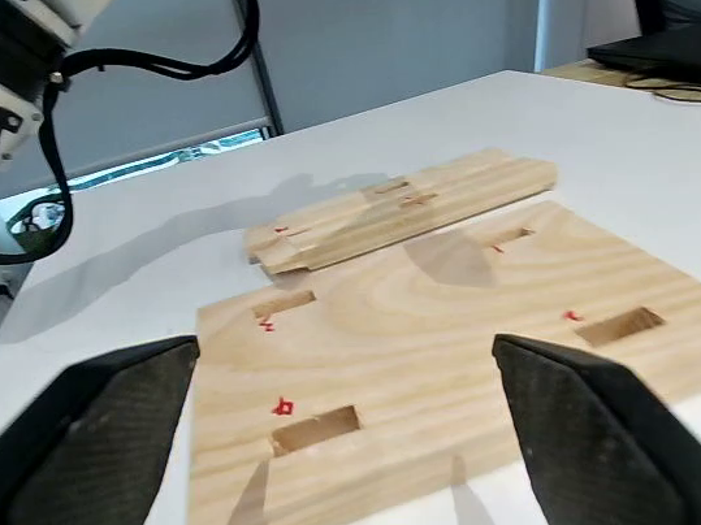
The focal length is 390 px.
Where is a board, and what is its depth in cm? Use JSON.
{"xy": [350, 398], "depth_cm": 16.5}
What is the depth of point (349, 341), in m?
0.19
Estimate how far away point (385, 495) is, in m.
0.15
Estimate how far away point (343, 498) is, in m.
0.14
